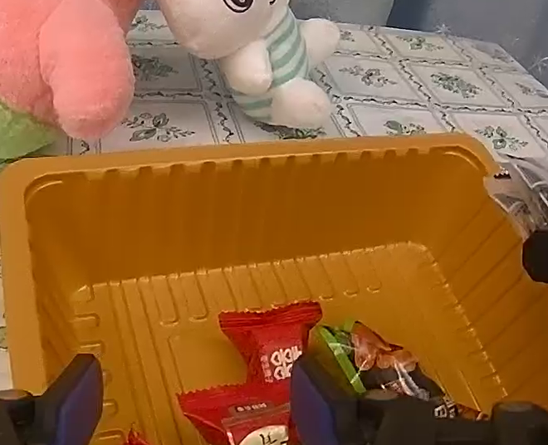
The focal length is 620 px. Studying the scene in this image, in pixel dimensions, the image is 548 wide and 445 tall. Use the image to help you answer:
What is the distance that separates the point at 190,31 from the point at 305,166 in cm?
12.4

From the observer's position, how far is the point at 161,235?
0.309 meters

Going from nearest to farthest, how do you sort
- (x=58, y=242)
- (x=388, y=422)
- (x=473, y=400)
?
(x=388, y=422) → (x=58, y=242) → (x=473, y=400)

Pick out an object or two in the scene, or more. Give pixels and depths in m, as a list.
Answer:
- orange plastic tray (216, 207): 0.313 m
- pink starfish plush (33, 25): 0.306 m
- white bunny plush (240, 16): 0.378 m
- red packet (273, 347): 0.272 m

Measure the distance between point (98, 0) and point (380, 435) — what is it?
311 millimetres

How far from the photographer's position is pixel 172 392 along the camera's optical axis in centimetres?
27.8

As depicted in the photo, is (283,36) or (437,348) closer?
(437,348)

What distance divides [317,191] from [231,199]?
0.049 meters

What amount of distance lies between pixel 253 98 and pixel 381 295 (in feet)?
0.567

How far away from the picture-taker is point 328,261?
359 mm

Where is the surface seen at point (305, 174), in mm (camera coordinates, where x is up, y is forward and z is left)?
(25, 322, -17)

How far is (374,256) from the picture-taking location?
1.211 feet

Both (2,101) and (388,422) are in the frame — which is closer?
(388,422)

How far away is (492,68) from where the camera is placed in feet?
2.083

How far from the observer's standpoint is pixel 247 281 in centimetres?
33.6

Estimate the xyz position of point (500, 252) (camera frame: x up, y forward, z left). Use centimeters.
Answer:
(-1.7, 33.6, -12.9)

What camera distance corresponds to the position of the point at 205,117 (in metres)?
0.451

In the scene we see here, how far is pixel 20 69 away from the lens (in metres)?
0.307
